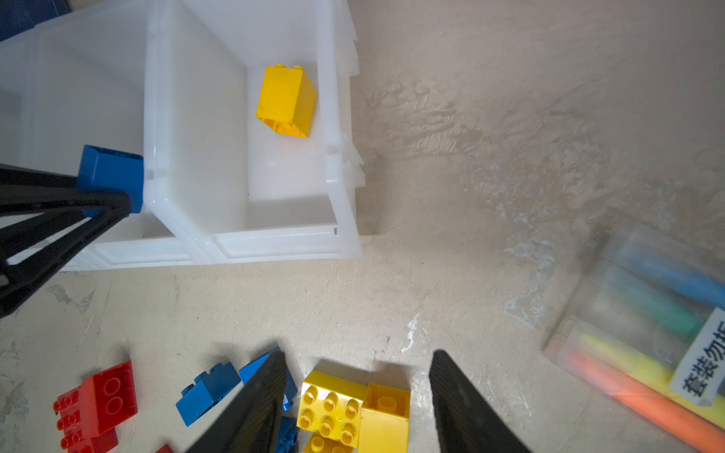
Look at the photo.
the blue lego @ [111, 176] left/right of gripper - Left.
forward reach from the fingertips to the blue lego @ [111, 176] - 10.4 cm.
Wrist camera up/down from the gripper axis toward the blue lego @ [111, 176] - Up.
